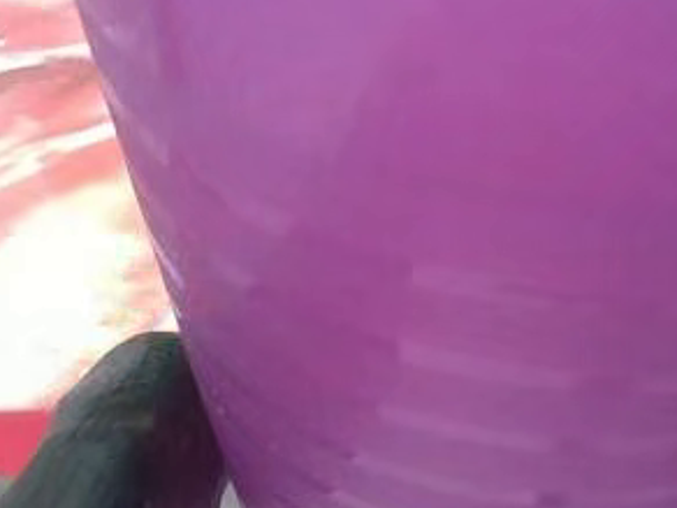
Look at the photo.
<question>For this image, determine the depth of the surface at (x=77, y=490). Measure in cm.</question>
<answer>6.8 centimeters.</answer>
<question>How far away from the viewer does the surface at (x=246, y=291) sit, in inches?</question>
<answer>2.5 inches.</answer>
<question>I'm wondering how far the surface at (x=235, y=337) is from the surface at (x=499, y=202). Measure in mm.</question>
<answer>24 millimeters.</answer>
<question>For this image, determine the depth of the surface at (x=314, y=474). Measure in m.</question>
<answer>0.073 meters.</answer>
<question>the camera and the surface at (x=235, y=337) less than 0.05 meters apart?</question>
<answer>No.</answer>
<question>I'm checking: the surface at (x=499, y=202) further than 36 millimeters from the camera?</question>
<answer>Yes.</answer>
